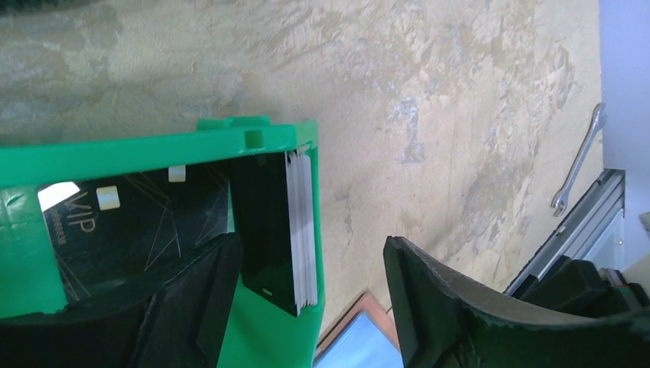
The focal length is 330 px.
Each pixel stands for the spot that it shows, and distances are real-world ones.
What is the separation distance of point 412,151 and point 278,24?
14.6 cm

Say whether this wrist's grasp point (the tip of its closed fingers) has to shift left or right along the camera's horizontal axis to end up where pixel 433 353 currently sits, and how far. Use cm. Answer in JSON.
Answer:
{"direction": "right", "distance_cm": 3.5}

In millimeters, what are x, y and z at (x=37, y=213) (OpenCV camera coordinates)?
(-132, 12, 147)

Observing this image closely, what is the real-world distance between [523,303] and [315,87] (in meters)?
0.18

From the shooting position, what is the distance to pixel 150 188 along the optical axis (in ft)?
0.56

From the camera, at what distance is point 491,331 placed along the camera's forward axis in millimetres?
56

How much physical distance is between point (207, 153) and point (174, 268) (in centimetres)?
3.8

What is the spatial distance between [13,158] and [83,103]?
92 millimetres

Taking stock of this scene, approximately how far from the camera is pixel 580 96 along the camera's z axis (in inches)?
16.71

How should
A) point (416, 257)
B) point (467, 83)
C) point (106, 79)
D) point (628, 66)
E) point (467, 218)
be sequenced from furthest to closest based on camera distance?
1. point (628, 66)
2. point (467, 218)
3. point (467, 83)
4. point (106, 79)
5. point (416, 257)

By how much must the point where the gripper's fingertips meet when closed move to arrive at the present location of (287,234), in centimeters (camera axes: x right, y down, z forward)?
(-1.1, -0.3, -0.2)

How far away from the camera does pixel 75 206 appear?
0.511ft

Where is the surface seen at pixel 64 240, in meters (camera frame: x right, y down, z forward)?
(-0.128, 0.026, 0.156)

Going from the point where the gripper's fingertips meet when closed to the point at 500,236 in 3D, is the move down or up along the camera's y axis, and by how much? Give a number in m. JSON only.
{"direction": "down", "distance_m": 0.034}

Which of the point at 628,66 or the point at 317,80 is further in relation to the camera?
the point at 628,66

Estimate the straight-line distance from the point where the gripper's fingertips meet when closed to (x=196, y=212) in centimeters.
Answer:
8.0

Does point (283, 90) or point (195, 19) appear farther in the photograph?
point (283, 90)

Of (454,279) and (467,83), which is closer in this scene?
(454,279)

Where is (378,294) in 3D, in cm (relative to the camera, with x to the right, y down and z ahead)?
(4.2, 9.4, 29.0)

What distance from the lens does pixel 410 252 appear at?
0.377ft

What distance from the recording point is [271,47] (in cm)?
19.8

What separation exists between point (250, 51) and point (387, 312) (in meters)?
0.24

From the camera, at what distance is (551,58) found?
369 mm

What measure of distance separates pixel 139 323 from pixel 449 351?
6.8 centimetres

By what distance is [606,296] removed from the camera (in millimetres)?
178

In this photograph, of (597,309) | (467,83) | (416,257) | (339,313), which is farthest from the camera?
(467,83)

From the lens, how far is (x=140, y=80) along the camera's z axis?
0.17 meters
